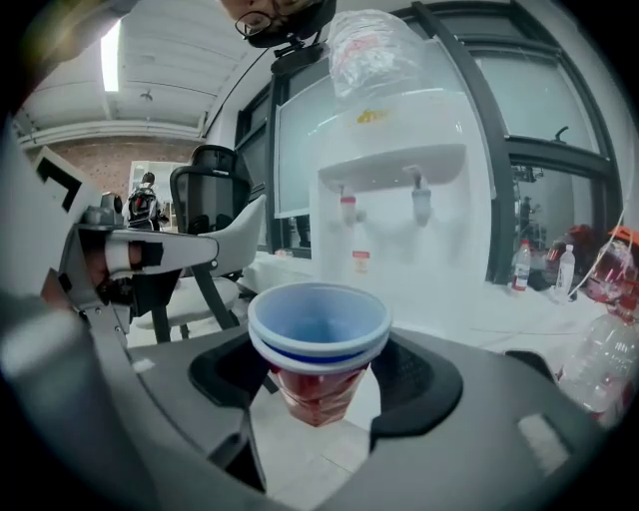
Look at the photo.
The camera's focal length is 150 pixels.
point (246, 299) depth from viewpoint	1313 mm
point (377, 153)/point (299, 246) farther from lens	point (299, 246)
distance between point (306, 304) and point (441, 180)	243 mm
point (306, 304) camera depth	92 mm
point (301, 233) distance from lens	1345 mm
point (236, 198) depth	831 mm
measured depth of point (441, 180)	173 mm
dist point (377, 153) to point (301, 233)	1186 mm
